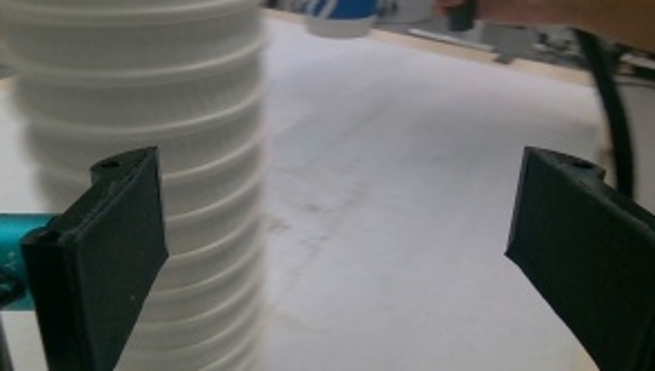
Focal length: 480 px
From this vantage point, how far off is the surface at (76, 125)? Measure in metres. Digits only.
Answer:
0.121
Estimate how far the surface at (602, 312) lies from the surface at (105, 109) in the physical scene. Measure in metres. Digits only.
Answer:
0.115
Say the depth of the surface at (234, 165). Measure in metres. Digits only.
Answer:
0.145
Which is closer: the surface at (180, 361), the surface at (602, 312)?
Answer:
surface at (602, 312)
